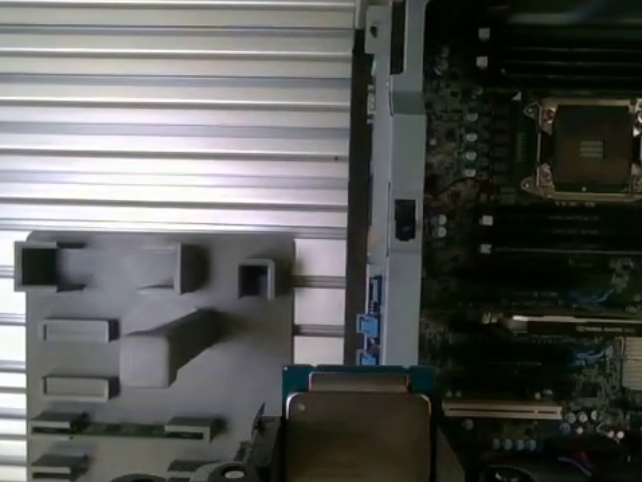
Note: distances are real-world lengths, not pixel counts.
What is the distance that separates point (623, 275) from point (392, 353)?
0.806ft

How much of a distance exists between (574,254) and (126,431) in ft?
1.222

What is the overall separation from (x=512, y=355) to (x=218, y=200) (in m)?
0.260

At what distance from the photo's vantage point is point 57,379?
41.6cm

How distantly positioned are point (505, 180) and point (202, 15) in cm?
27.2

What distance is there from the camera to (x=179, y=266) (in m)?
0.386

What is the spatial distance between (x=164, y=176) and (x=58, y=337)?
0.506ft

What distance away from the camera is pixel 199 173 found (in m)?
0.432

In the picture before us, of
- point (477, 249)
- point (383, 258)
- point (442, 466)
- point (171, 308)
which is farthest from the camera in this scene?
point (171, 308)

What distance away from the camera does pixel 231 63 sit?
1.420 ft

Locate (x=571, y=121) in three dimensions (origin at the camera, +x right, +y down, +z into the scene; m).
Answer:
(0.187, -0.089, 0.401)

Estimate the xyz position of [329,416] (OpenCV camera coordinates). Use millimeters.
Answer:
(3, 52, 154)

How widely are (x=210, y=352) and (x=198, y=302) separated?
0.041m

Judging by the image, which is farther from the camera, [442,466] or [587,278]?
[587,278]

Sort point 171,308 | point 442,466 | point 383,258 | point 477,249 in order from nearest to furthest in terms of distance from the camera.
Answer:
point 442,466
point 383,258
point 477,249
point 171,308

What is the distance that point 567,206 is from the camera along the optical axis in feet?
1.314

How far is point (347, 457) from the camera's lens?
15.3 centimetres

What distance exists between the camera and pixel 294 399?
15.5cm

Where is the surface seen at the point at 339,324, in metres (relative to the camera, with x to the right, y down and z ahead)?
(0.014, 0.067, 0.424)

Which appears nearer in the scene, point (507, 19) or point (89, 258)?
point (507, 19)

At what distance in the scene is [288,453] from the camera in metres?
0.154

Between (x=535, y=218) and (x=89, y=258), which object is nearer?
(x=535, y=218)

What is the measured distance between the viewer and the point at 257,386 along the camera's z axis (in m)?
0.420
